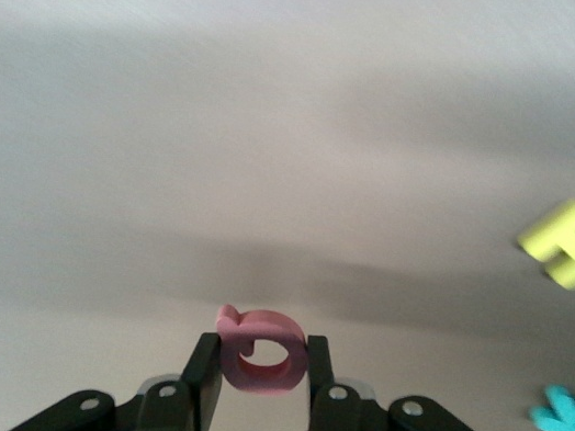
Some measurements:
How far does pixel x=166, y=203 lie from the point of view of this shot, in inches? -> 8.1 in
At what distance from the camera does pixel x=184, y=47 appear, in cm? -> 17.8 cm
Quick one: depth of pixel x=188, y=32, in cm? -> 17.5 cm
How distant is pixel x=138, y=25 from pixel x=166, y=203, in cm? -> 8.0 cm
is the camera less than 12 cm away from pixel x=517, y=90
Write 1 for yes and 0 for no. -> 0
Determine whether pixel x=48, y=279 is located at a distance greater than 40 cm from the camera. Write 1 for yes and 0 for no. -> 0
